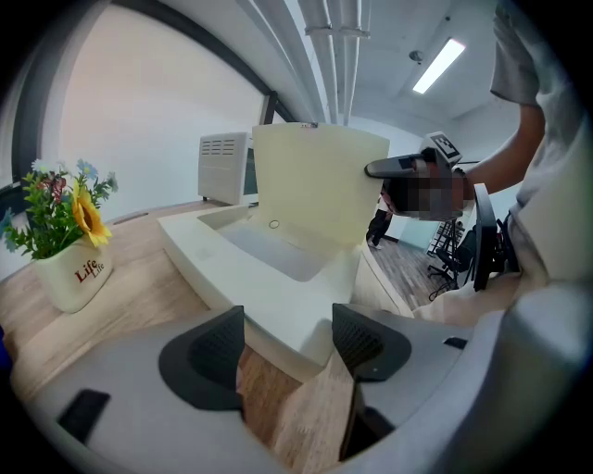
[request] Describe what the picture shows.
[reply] A wide-angle indoor view shows gripper jaws in front of a cream-coloured container on a wooden table, with a pot of flowers to the left and a person with a handheld device to the right.
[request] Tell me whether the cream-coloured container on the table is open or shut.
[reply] The container is open, with its lid raised.
[request] Tell me how far into the scene the flat cream-coloured box at pixel (x=242, y=265) sits, measured from the camera.
[reply] ~0.12 metres
[request] Has the surface at (x=394, y=351) got more than 0.08 metres of space between it and the camera? Answer yes or no.
[reply] no
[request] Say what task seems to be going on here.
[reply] Opening or closing a lid
[request] Need the closer of the surface at (x=275, y=248) and the surface at (x=301, y=214) to the camera.
[reply] the surface at (x=275, y=248)
